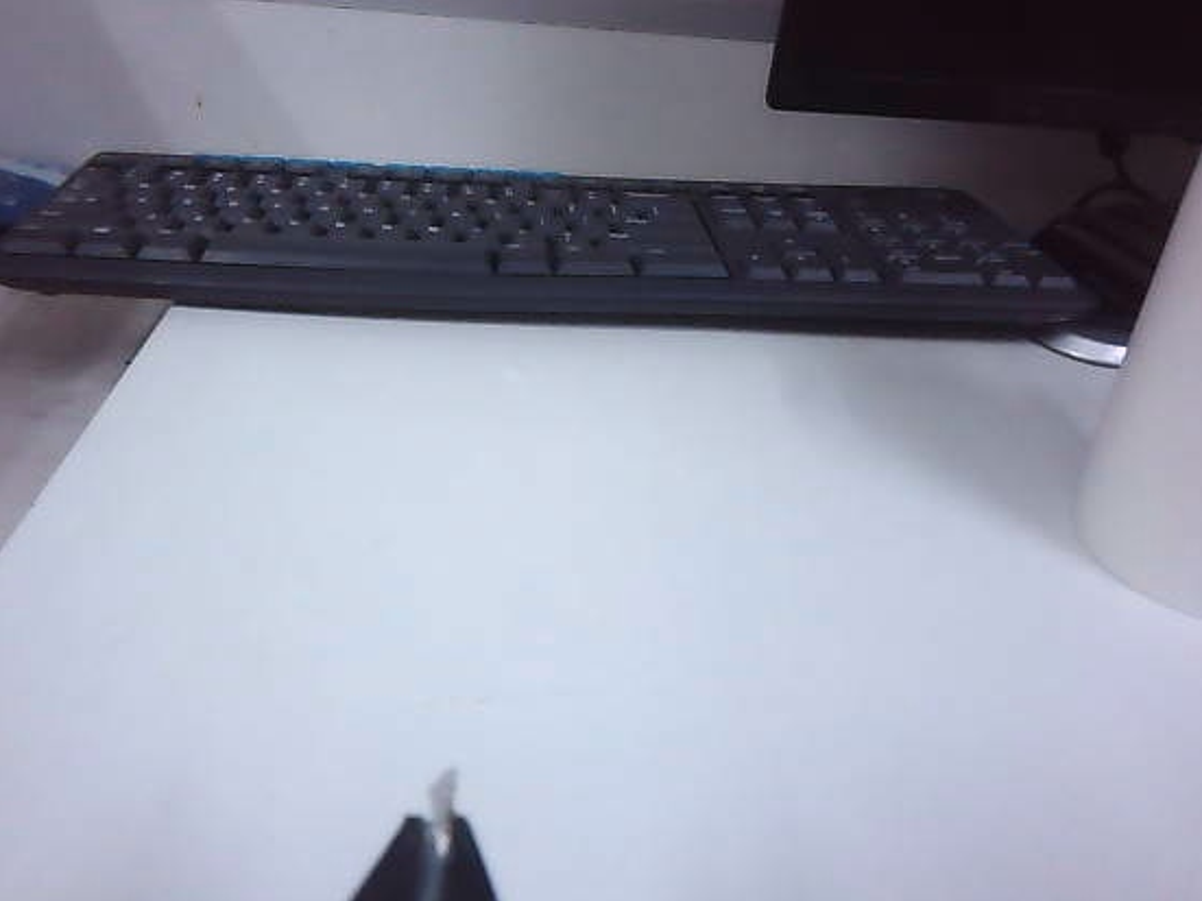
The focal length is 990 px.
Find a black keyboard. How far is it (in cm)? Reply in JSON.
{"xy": [520, 234], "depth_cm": 41.5}
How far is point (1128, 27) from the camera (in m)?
0.381
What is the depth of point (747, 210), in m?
0.455
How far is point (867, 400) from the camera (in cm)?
36.7
